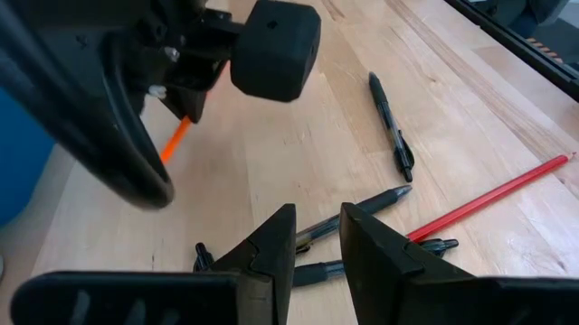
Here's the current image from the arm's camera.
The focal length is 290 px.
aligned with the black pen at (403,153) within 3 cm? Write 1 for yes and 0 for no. 0
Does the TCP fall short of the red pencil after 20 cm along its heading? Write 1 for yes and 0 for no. 0
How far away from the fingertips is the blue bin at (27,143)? 23.3 cm
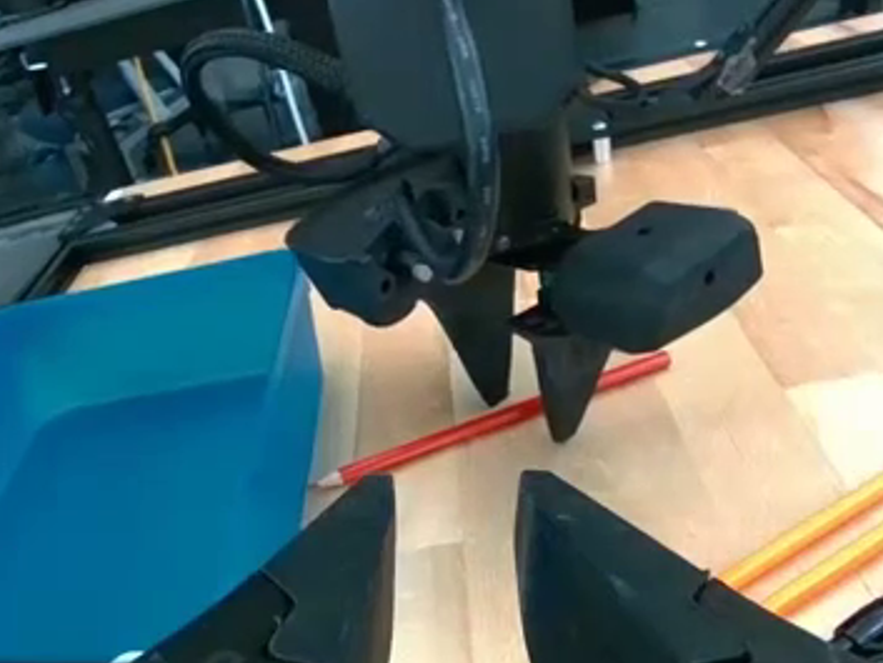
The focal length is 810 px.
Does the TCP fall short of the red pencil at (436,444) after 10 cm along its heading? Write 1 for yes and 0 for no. 1
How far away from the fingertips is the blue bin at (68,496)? 33.2 cm
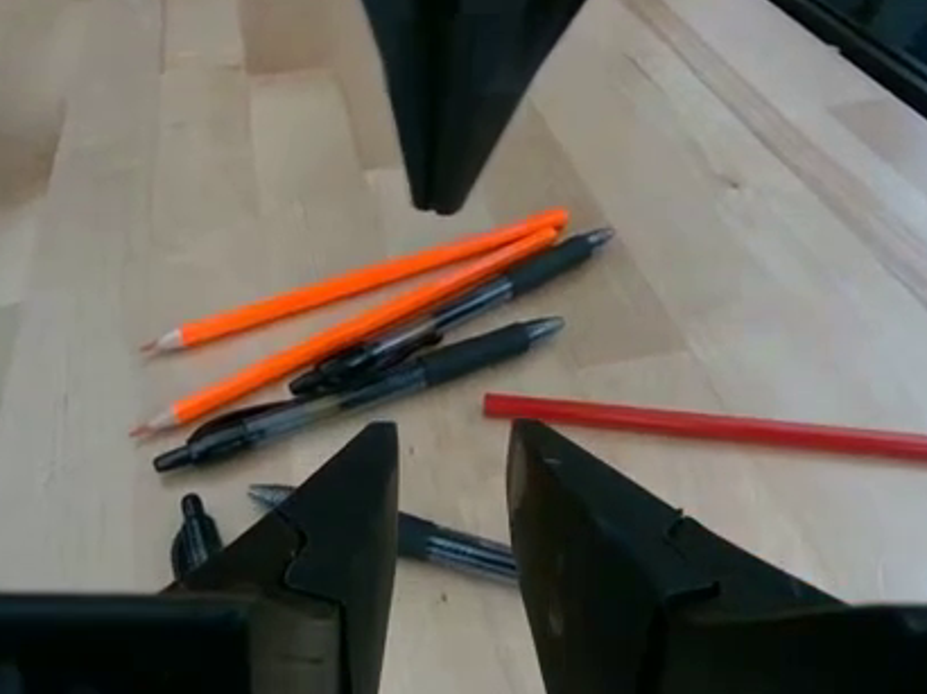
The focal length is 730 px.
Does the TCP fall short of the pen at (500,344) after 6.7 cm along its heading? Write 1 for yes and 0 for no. 1
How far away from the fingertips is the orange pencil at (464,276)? 16.8 cm
